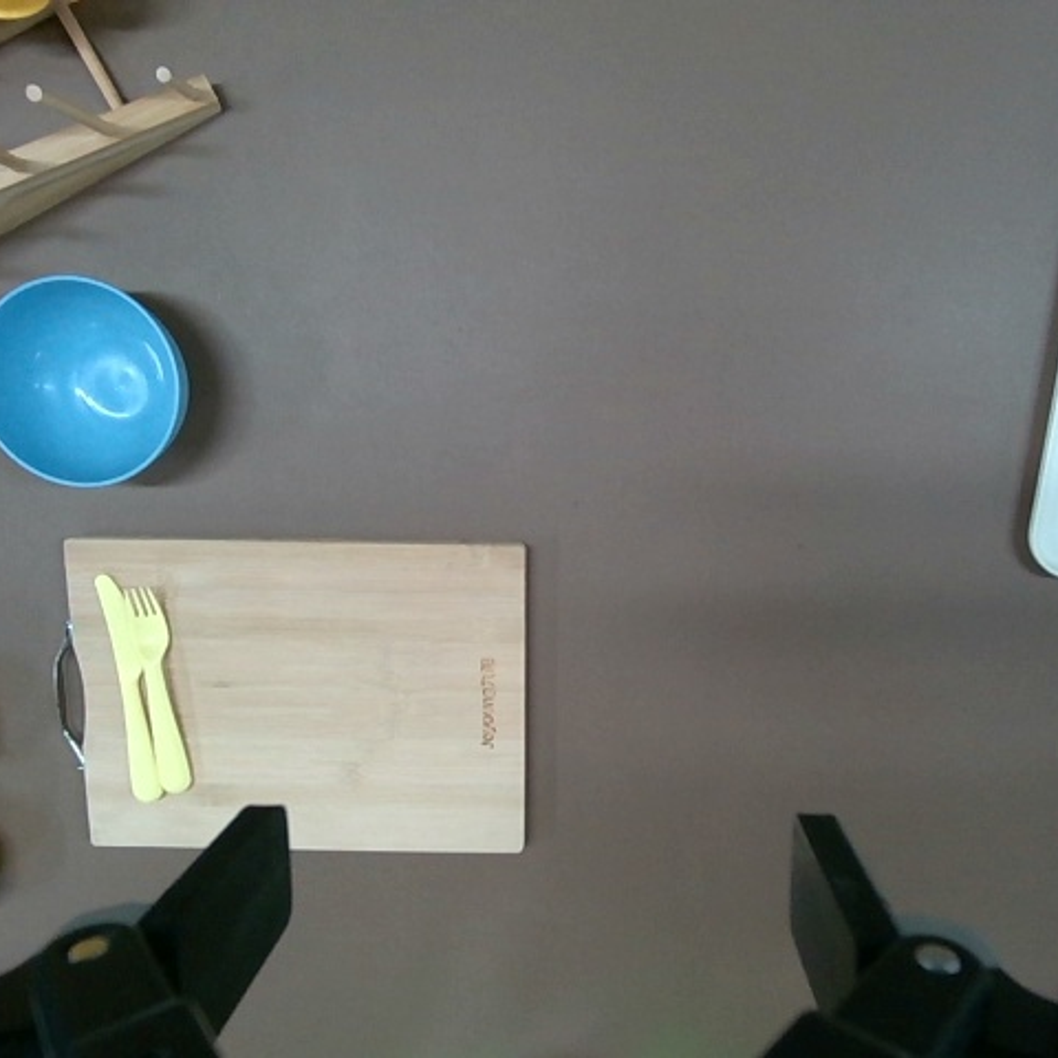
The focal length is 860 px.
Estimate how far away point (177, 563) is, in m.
0.61
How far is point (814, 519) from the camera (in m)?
0.62
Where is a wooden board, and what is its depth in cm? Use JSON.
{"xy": [347, 677], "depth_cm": 62.5}
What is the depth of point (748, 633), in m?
0.64
